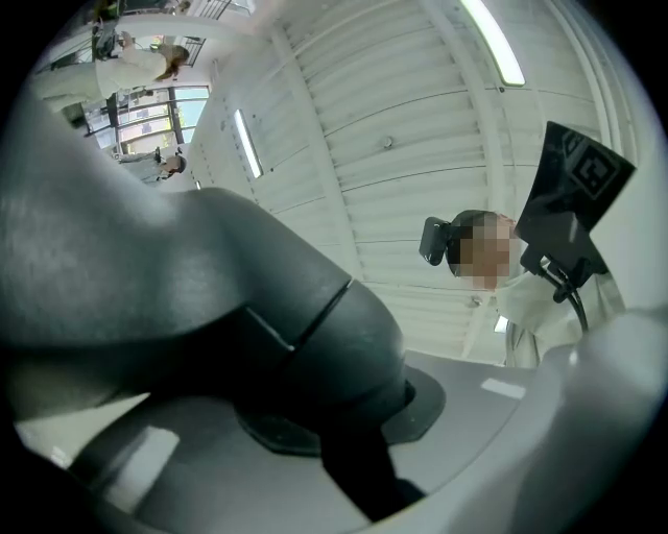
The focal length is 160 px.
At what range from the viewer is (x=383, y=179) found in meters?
1.53

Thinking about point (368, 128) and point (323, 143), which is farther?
point (323, 143)

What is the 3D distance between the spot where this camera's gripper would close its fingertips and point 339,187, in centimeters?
200.0

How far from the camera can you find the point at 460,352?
2010mm

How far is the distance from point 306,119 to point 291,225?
64.37 inches

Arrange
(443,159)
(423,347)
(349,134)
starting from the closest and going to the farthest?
(443,159), (349,134), (423,347)

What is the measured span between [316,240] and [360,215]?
88.3cm

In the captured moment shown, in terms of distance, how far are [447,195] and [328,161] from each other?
135.8 centimetres

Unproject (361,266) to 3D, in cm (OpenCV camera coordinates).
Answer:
(43.0, 2.3, 232.7)

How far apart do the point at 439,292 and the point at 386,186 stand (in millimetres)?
1482

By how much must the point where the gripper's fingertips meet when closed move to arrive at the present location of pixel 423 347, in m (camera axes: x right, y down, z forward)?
(1.673, 1.493, 2.395)

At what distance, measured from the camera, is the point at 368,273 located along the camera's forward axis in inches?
91.63

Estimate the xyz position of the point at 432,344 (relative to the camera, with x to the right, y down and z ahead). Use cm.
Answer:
(175.8, 140.9, 233.7)

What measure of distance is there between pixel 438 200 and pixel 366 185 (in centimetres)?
78.9

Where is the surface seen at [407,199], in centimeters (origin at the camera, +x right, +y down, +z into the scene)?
(79.1, -69.2, 151.0)

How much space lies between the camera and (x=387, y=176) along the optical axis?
148.7 centimetres

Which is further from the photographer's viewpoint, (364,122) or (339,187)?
(339,187)

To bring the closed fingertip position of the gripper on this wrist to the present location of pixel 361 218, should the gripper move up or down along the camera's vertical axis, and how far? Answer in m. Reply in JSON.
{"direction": "up", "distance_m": 0.640}

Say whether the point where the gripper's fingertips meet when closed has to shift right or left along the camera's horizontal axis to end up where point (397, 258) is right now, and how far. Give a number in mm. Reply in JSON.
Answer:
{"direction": "right", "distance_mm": 819}

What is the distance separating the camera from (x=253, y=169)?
6.566 feet

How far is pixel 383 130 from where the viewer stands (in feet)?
4.09

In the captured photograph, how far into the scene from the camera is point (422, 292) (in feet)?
6.51

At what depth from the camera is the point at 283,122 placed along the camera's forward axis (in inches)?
66.43

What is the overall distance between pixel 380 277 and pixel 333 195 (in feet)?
4.32

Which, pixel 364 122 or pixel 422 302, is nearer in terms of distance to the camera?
pixel 364 122

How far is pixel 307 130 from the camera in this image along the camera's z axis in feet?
5.16

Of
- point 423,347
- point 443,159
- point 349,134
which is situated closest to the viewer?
point 443,159
